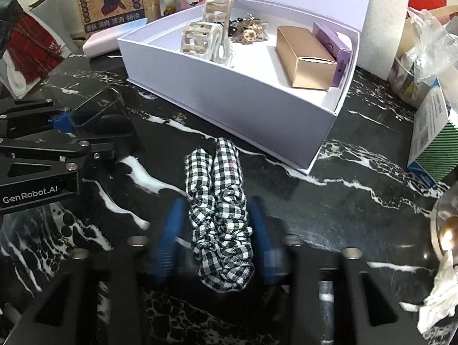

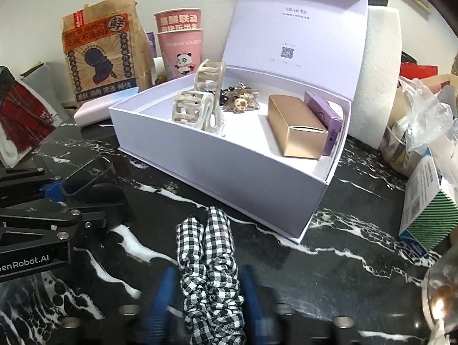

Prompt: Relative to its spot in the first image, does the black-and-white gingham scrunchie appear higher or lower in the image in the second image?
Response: lower

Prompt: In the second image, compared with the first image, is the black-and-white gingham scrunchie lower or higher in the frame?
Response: lower

